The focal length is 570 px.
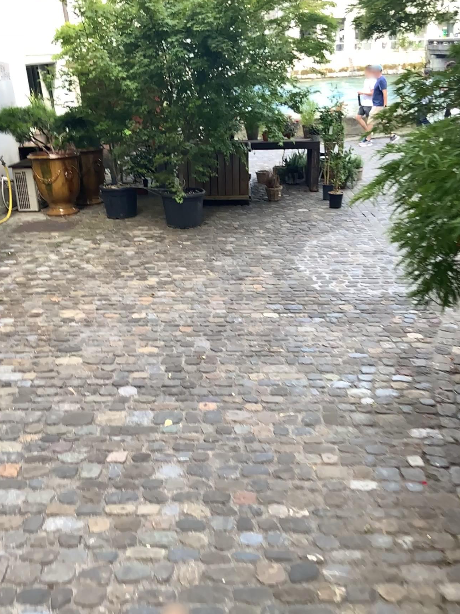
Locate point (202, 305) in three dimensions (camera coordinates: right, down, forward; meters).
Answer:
(-0.20, -0.01, 4.17)

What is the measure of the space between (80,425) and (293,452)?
1019 mm

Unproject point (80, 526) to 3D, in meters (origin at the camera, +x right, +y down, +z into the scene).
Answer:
(-0.55, 0.81, 2.11)

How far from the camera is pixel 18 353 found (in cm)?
347

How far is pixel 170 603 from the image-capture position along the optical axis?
1793 mm

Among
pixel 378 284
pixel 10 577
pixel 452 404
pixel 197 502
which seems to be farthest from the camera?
pixel 378 284

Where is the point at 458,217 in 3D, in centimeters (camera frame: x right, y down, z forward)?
(51, -20, 126)

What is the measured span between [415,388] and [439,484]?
80 centimetres

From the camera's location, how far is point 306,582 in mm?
1879

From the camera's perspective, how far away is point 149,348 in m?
3.52

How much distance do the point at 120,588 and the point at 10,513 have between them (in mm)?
589

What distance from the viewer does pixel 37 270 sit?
4.92 m

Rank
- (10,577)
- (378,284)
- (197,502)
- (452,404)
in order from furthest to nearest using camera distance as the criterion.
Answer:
1. (378,284)
2. (452,404)
3. (197,502)
4. (10,577)

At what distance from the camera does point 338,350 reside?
3.49 meters

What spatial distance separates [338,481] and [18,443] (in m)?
1.43

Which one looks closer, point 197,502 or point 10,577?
point 10,577

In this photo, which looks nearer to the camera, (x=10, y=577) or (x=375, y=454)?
(x=10, y=577)

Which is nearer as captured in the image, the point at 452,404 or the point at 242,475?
the point at 242,475

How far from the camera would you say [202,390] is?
305 cm

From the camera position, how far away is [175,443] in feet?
8.53

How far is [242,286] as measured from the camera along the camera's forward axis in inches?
179

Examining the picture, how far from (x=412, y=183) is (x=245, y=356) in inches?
85.6

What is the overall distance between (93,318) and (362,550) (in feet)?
8.23
